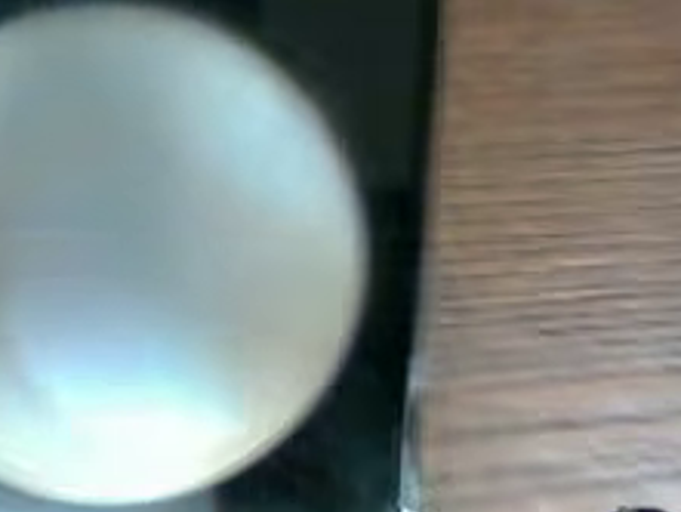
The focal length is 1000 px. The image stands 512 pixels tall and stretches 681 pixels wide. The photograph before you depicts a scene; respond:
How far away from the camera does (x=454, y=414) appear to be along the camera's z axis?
5.12 inches

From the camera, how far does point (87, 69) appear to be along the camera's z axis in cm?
10.6

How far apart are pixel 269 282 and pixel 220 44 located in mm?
28

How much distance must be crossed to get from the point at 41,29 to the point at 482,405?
0.231 ft

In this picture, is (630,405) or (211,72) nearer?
(211,72)

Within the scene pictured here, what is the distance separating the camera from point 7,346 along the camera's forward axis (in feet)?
0.36

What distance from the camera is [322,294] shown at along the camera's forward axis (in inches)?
4.64

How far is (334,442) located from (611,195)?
45 millimetres

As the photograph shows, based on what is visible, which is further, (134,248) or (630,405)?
(630,405)

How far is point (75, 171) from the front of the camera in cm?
10.8

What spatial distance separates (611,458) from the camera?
0.14 meters

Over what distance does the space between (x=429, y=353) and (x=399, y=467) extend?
0.56 inches

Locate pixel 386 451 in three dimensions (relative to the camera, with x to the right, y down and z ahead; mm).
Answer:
(5, 23, 125)

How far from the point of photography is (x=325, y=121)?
0.372 ft

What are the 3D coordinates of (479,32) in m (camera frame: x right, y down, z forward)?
(0.016, -0.026, 0.121)

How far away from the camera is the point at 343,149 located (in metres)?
0.12

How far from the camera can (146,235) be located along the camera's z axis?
11.1cm

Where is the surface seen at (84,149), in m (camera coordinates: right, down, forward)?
(-0.028, -0.012, 0.108)

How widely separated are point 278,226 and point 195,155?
0.01 meters

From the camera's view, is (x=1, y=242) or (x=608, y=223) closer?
(x=1, y=242)
